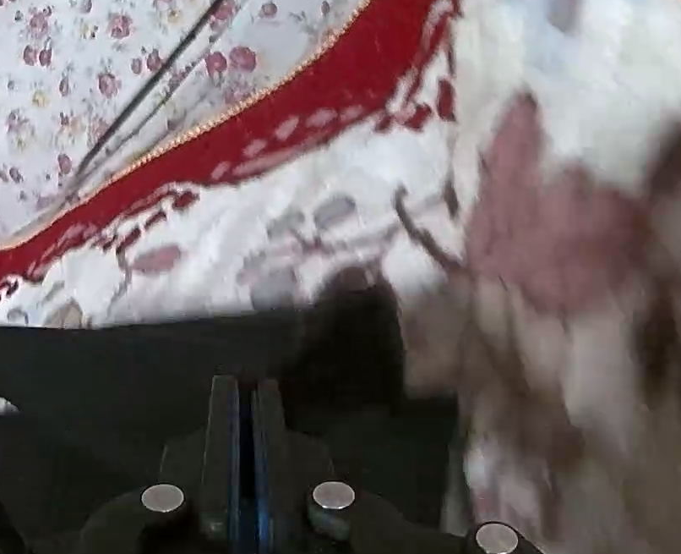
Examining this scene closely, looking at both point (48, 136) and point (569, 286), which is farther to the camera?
point (48, 136)

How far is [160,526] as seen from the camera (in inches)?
2.68

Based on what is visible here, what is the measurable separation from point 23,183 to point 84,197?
0.094 metres

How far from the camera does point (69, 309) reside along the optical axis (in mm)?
362

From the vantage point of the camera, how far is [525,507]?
0.475ft

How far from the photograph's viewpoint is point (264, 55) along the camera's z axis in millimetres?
424

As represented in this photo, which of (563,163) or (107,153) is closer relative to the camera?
(563,163)

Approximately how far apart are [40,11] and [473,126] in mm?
486

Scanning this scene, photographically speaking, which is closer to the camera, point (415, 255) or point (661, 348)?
point (661, 348)

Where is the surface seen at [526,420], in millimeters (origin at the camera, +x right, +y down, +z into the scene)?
(62, 46, 159)

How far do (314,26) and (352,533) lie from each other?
413 mm

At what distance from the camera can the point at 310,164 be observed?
0.330 m

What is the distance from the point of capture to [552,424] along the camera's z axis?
142mm

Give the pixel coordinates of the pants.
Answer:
[93,380]

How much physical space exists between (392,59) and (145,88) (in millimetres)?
250

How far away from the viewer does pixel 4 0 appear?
17.28 inches

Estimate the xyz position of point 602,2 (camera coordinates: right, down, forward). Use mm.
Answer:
(89, -84, 136)

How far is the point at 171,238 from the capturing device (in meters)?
0.356
